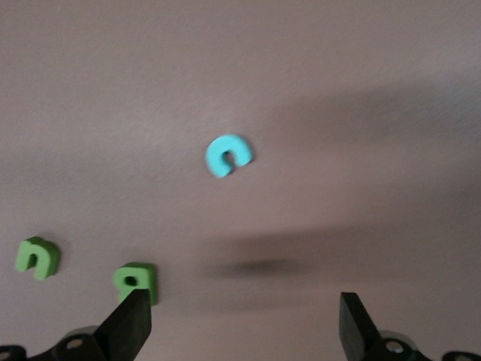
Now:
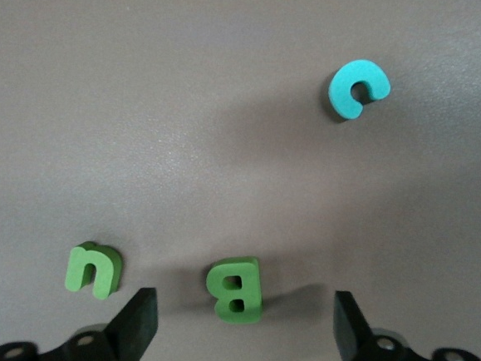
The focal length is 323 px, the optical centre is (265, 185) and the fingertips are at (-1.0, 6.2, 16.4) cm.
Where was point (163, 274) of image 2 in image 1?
[87, 267]
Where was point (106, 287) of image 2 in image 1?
[44, 271]
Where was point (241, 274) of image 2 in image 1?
[138, 276]
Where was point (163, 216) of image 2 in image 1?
[90, 226]
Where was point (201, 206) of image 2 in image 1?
[117, 222]
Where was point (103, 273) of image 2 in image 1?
[42, 261]
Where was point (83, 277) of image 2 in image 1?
[28, 263]
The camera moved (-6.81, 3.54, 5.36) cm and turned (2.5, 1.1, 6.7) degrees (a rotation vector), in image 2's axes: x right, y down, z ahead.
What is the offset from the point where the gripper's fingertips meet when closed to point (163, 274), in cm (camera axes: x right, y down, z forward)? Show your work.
In image 1: (87, 267)
Lens distortion: small
With the camera's turn undone = (87, 267) rotated by (-2.5, -1.1, -6.7) degrees = (88, 304)
Parallax in x = 88 - 163 = -75 px
Pixels from centre = 88 - 265 = -177 px
Depth = (focal length * move right - pixels from centre * move ahead) / parallax = (323 * (-6.81) - (-177) * 5.36) / (-75) = (-2199.63 - (-948.72)) / (-75) = -1250.91 / (-75) = 16.7 cm
Right of the camera = (x - centre x) * depth / focal length = (163 - 265) * 16.7 / 323 = -5.3 cm
Down from the camera = (y - centre y) * depth / focal length = (274 - 185) * 16.7 / 323 = 4.6 cm
Offset = (right, down, depth) - fingertips = (-5.3, 4.6, 16.7) - (-1.0, 6.2, 16.4) = (-4.3, -1.6, 0.3) cm
Is that point where the fingertips would close? maybe
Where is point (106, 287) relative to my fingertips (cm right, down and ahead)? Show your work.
In image 1: (44, 271)
Lens distortion: small
With the camera's turn undone = (44, 271) rotated by (-2.5, -1.1, -6.7) degrees = (44, 314)
Parallax in x = 44 - 106 = -62 px
Pixels from centre = 44 - 265 = -221 px
Depth = (focal length * move right - pixels from centre * move ahead) / parallax = (323 * (-6.81) - (-221) * 5.36) / (-62) = (-2199.63 - (-1184.56)) / (-62) = -1015.07 / (-62) = 16.4 cm
Right of the camera = (x - centre x) * depth / focal length = (106 - 265) * 16.4 / 323 = -8.1 cm
Down from the camera = (y - centre y) * depth / focal length = (287 - 185) * 16.4 / 323 = 5.2 cm
Offset = (right, down, depth) - fingertips = (-8.1, 5.2, 16.4) - (-1.0, 6.2, 16.4) = (-7.1, -1.0, 0.0) cm
Is that point where the fingertips would close? no
